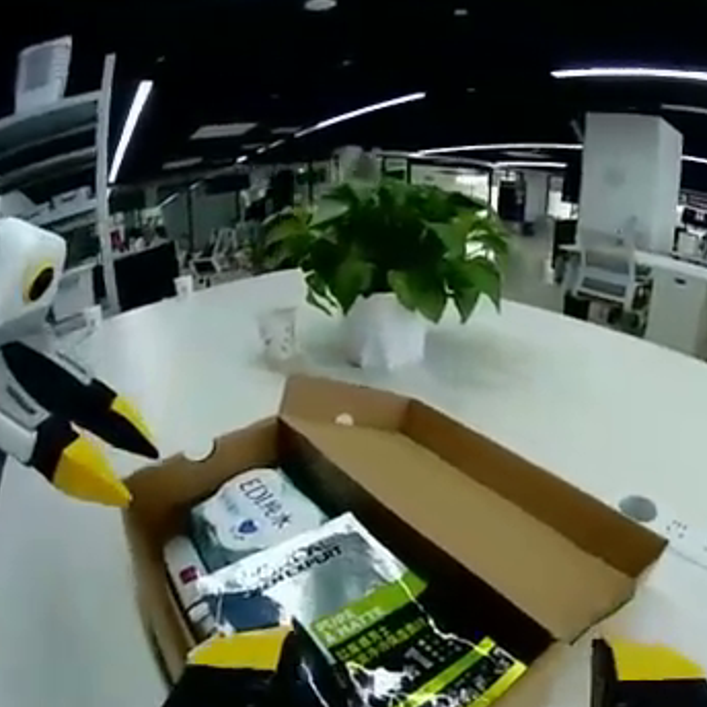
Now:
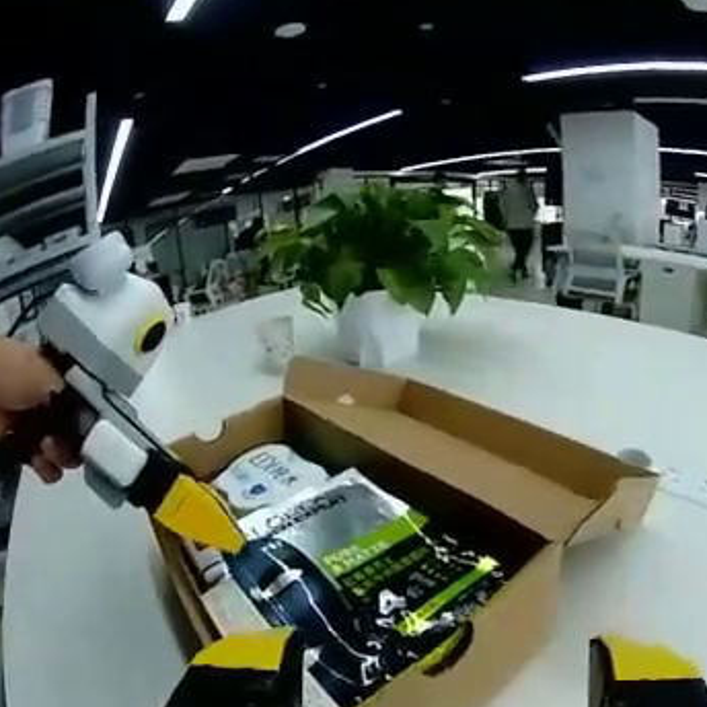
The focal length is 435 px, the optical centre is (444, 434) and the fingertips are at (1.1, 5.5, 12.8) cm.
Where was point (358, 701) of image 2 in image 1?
out of view
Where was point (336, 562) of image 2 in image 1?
[329, 629]
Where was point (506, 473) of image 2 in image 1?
[509, 520]
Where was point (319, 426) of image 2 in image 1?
[315, 458]
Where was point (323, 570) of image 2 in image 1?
[316, 638]
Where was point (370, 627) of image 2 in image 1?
out of view
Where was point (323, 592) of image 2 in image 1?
[315, 665]
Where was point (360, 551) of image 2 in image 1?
[355, 618]
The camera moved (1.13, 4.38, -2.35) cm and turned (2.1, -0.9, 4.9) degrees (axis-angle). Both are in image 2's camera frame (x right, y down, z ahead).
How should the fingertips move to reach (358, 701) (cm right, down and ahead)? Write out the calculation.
Match in image 1: out of view, so can't triangulate
Depth ≈ 15.0 cm
Right of the camera ≈ -3.5 cm
Down from the camera ≈ 10.8 cm
Offset = (right, down, depth) - fingertips = (-3.5, 10.8, 15.0) - (1.1, 5.5, 12.8) = (-4.6, 5.3, 2.2) cm
Between the fingers? no
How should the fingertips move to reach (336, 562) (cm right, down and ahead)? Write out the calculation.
Match in image 1: (329, 629)
Lens distortion: too large to triangulate
Depth ≈ 22.6 cm
Right of the camera ≈ -5.9 cm
Down from the camera ≈ 7.0 cm
Offset = (right, down, depth) - fingertips = (-5.9, 7.0, 22.6) - (1.1, 5.5, 12.8) = (-7.0, 1.5, 9.8) cm
Between the fingers? no
